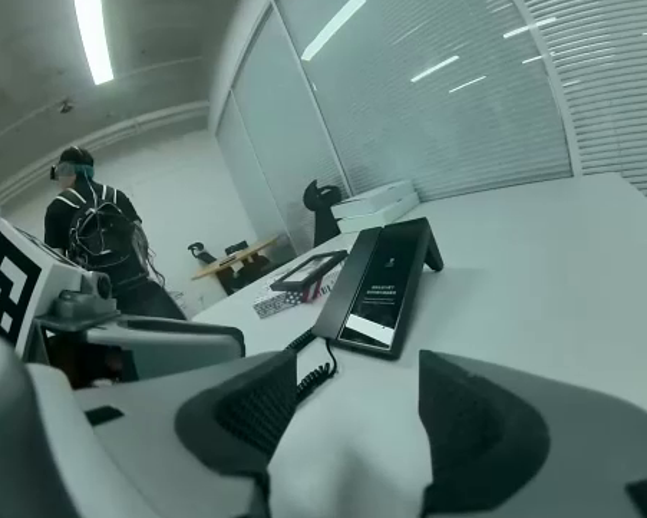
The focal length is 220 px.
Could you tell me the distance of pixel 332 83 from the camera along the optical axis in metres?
0.982

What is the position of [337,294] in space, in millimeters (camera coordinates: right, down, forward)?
(19, 49, 295)

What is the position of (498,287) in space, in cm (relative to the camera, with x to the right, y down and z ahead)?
(21.7, 3.9, 21.9)

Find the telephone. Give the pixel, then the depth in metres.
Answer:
(378,271), 0.273 metres

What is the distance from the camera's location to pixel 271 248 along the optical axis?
9.447ft

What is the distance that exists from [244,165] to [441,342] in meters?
2.726

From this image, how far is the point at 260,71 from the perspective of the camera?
1390mm

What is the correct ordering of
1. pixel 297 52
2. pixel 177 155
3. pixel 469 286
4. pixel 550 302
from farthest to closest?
pixel 177 155 → pixel 297 52 → pixel 469 286 → pixel 550 302

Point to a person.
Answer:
(91, 230)

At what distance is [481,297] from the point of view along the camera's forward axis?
0.222 meters

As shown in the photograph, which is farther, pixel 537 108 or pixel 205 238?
pixel 205 238

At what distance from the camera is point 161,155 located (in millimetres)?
2578

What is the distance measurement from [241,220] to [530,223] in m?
3.283

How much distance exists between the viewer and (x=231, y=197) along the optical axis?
3.055m

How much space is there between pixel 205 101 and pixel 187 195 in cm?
134.1

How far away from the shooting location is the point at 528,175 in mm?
523

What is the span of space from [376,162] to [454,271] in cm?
89.4

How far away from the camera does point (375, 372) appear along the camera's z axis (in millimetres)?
205

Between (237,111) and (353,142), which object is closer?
(353,142)
